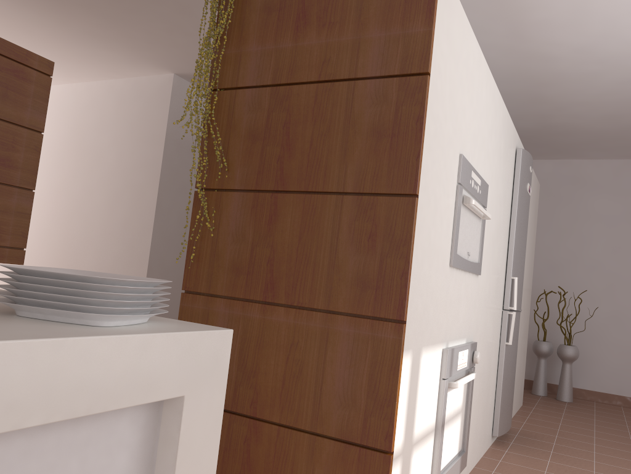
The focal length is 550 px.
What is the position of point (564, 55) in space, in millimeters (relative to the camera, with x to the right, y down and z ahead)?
(1596, -1158, 3499)

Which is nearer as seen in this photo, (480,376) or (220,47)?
(220,47)

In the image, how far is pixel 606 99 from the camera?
13.5ft

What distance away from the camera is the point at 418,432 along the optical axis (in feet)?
6.31

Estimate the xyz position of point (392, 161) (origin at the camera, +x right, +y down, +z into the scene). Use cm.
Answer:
(25, -25, 178)

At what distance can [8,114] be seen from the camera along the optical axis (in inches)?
118

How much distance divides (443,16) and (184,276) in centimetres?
133

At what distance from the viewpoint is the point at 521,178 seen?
3.55 meters

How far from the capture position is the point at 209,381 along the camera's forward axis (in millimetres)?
901

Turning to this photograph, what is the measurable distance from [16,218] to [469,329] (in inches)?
99.0

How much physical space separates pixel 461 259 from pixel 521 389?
9.74 ft

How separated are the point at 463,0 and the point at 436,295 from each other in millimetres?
1822

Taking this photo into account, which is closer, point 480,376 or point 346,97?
point 346,97

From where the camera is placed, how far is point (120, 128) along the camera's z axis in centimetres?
484

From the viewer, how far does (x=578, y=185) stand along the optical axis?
19.2ft

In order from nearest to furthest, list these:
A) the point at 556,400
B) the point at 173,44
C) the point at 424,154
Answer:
the point at 424,154, the point at 173,44, the point at 556,400

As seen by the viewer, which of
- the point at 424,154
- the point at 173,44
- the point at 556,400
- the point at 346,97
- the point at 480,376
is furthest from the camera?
the point at 556,400

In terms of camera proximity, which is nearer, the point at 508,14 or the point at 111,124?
the point at 508,14

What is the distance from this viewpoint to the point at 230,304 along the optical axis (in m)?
2.00

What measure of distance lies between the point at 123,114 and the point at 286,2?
3.22 metres

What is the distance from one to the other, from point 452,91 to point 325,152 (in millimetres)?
559

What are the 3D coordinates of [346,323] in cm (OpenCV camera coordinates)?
(10, 28, 179)

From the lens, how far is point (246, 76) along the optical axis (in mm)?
2098
